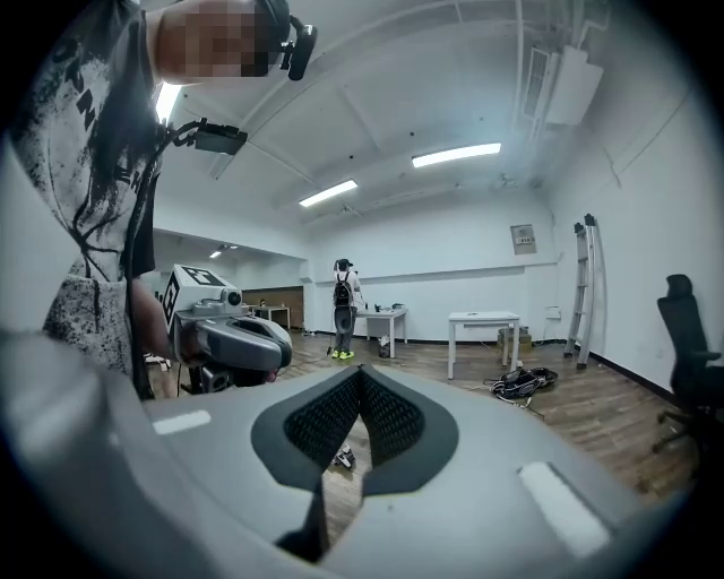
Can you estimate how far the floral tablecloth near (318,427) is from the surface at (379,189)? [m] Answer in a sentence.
No floral tablecloth in view, so I can't say.

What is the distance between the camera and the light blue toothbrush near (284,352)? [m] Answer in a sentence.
I can't find the light blue toothbrush in this picture.

Which is closer: the surface at (261,187), the surface at (511,255)? Answer in a sentence.
Of the surface at (261,187) and the surface at (511,255), nearest the camera position is the surface at (511,255).

